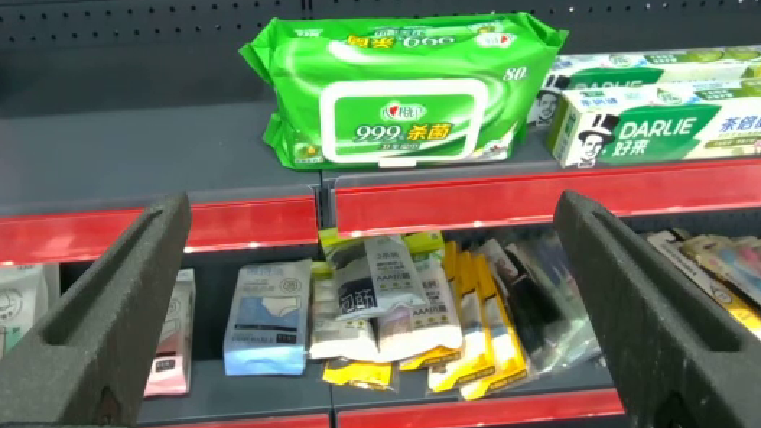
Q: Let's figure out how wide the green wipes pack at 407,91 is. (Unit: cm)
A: 9.2 cm
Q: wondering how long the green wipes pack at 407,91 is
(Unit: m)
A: 0.153 m
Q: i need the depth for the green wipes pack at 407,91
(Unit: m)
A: 0.272 m
